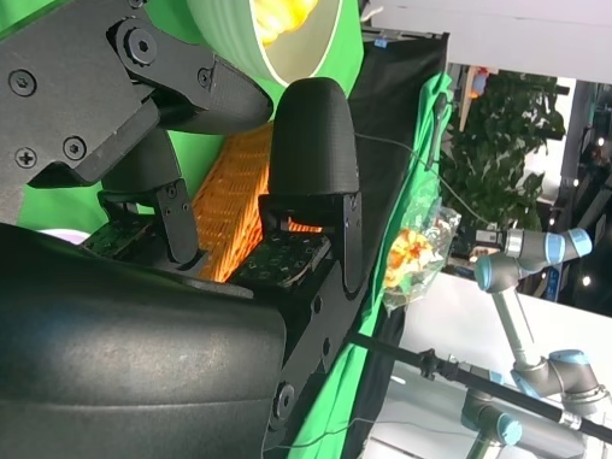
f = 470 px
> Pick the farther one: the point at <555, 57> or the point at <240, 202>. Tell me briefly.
The point at <555, 57>.
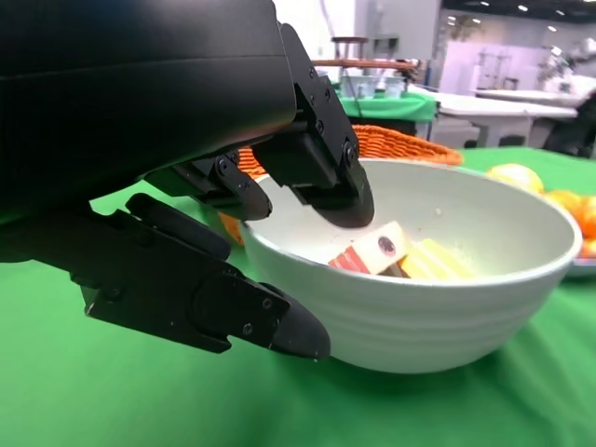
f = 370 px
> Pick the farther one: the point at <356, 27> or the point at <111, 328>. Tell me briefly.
The point at <356, 27>.
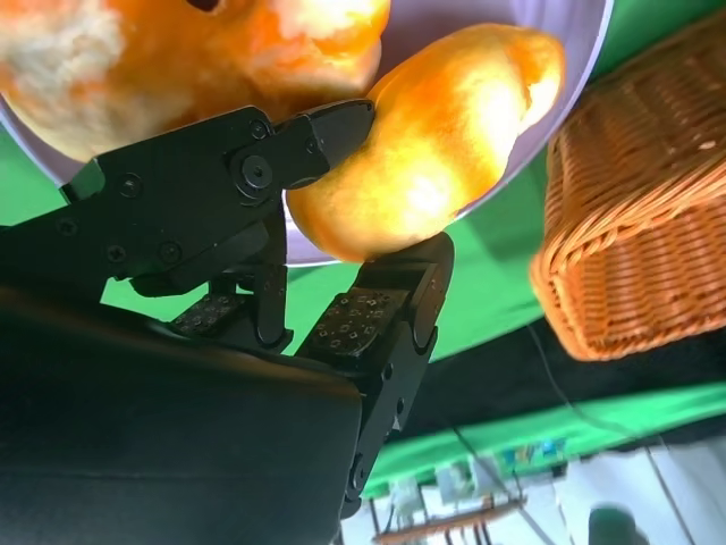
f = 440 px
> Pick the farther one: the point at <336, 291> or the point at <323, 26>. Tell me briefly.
The point at <336, 291>.
